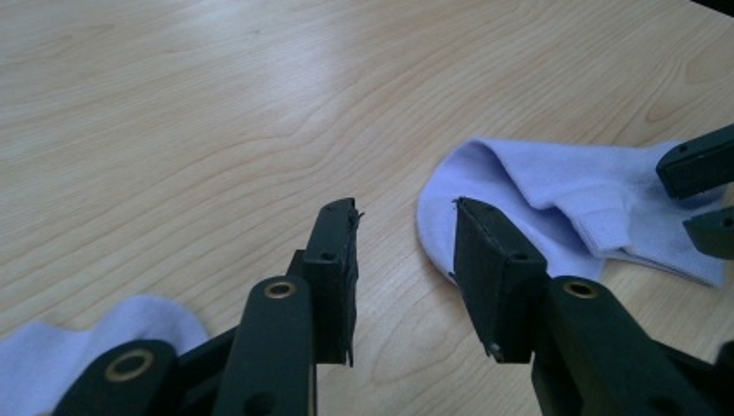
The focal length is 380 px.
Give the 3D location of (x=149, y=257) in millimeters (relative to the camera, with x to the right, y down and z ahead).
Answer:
(-89, 20, 153)

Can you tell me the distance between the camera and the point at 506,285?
73 mm

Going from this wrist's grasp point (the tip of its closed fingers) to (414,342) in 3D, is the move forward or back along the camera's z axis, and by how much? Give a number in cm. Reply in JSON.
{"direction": "forward", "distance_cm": 2.5}

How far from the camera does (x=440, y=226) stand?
0.160m

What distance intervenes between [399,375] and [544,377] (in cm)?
7.0

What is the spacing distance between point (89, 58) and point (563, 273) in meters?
0.287

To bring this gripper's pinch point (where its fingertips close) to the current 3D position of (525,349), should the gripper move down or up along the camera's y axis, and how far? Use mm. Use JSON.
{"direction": "down", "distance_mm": 21}

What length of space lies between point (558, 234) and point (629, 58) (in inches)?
6.87

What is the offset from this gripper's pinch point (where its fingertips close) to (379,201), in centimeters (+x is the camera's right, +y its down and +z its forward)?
(-0.4, -1.0, 6.1)

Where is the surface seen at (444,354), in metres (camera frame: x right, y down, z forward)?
(0.028, 0.053, 0.136)

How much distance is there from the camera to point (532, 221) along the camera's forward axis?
167 mm

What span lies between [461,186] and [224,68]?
0.159 m

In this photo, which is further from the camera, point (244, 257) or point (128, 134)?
point (128, 134)

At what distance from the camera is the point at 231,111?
0.206 m

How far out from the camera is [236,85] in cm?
21.9

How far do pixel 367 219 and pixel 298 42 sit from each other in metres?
0.146

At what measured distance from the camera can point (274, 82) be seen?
0.222 meters

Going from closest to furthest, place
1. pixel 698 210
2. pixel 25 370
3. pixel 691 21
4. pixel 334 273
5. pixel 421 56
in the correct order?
pixel 334 273 → pixel 25 370 → pixel 698 210 → pixel 421 56 → pixel 691 21

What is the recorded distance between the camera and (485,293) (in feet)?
0.267

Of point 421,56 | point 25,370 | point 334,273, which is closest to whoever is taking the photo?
point 334,273

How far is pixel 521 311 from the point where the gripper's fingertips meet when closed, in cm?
4.6

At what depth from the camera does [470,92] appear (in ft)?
0.735

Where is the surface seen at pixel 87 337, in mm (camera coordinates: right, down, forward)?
(-97, 44, 129)

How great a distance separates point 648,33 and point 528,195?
211 millimetres

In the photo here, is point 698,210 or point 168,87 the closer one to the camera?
point 698,210

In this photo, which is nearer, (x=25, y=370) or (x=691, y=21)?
(x=25, y=370)

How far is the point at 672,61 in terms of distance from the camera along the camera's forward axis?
254 millimetres
